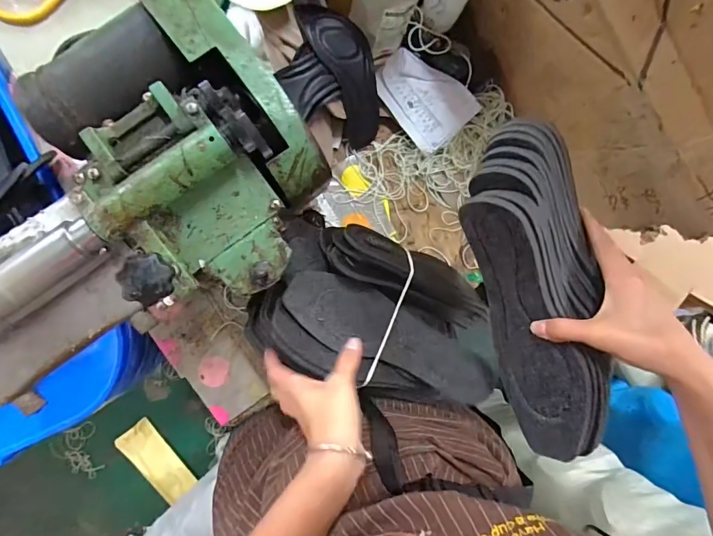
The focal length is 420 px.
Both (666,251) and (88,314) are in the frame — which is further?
(666,251)

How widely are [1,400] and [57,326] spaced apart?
78mm

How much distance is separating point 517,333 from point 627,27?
0.962 feet

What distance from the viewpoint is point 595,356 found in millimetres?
354

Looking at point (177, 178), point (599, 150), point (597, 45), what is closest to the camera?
point (177, 178)

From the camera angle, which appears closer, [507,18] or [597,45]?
[597,45]

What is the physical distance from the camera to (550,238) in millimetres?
349

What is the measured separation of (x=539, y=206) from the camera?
335mm

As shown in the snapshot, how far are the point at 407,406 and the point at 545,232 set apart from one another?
0.277m

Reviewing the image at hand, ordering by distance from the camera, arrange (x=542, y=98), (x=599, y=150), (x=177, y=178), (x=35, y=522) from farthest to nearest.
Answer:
(x=35, y=522), (x=542, y=98), (x=599, y=150), (x=177, y=178)

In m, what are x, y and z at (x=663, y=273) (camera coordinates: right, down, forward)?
(0.611, 0.010, 0.828)

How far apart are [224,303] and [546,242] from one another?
44.4cm

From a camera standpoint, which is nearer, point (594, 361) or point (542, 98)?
point (594, 361)

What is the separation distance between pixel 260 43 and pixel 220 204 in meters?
0.234

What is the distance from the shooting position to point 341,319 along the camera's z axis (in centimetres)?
47.2

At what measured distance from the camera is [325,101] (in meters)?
0.552

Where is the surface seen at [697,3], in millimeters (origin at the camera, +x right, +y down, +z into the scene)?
(274, -212, 334)

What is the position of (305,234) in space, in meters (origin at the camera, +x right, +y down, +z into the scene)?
(-0.059, -0.039, 0.485)

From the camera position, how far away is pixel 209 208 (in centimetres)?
39.4

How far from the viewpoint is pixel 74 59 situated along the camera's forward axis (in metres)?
0.390

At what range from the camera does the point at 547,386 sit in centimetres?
38.0

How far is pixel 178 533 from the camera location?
44.30 inches

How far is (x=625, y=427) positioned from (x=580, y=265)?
0.897 meters
